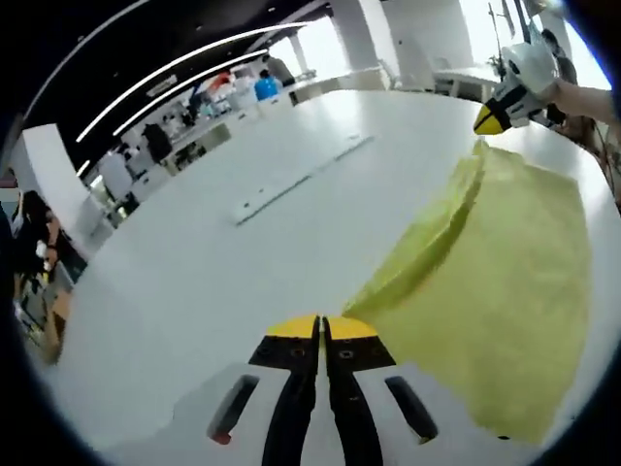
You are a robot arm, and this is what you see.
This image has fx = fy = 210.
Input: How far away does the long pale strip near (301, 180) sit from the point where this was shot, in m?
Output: 0.30 metres
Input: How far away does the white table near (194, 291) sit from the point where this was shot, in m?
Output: 0.20 metres
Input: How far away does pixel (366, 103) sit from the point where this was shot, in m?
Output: 0.56 metres
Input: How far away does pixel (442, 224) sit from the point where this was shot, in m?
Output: 0.17 metres
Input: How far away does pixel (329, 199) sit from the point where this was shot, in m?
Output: 0.25 metres
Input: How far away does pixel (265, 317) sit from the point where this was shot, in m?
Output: 0.16 metres
